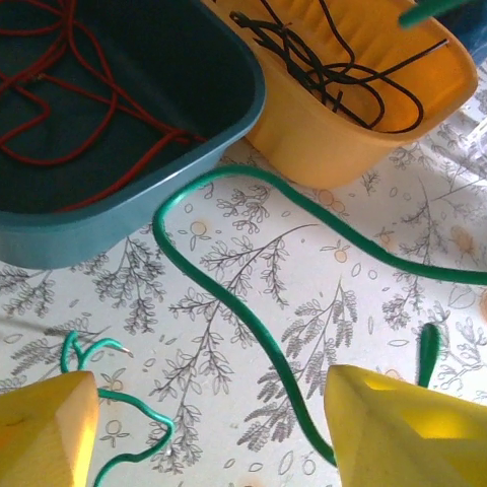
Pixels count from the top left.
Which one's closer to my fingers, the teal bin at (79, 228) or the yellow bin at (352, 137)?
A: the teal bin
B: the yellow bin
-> A
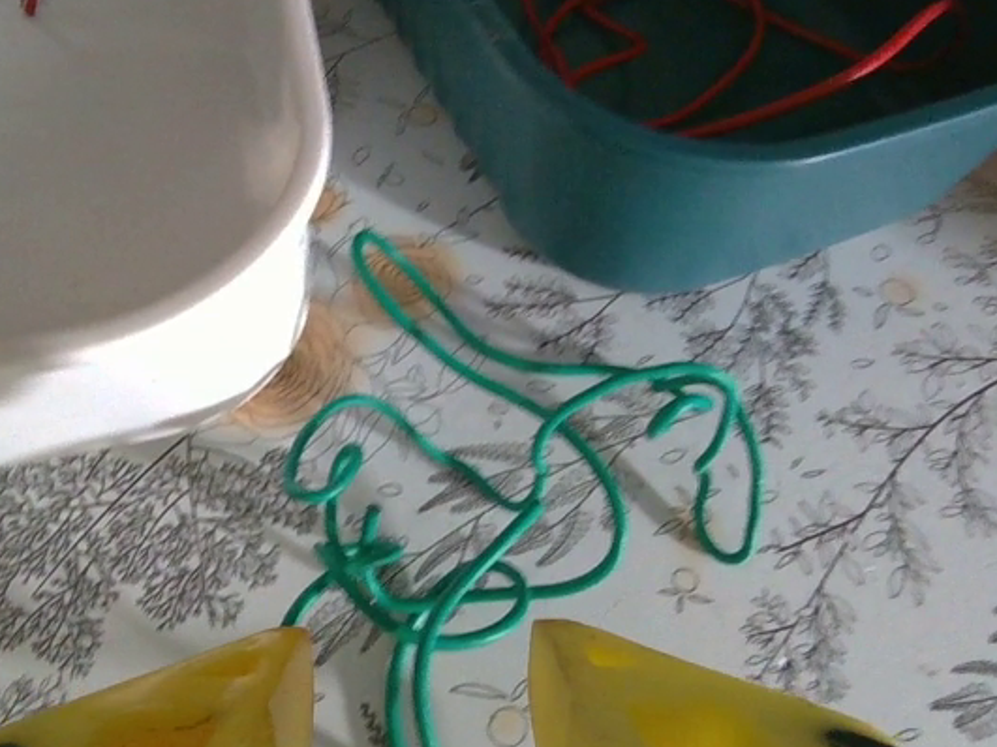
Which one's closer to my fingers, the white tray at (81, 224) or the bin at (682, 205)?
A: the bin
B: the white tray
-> A
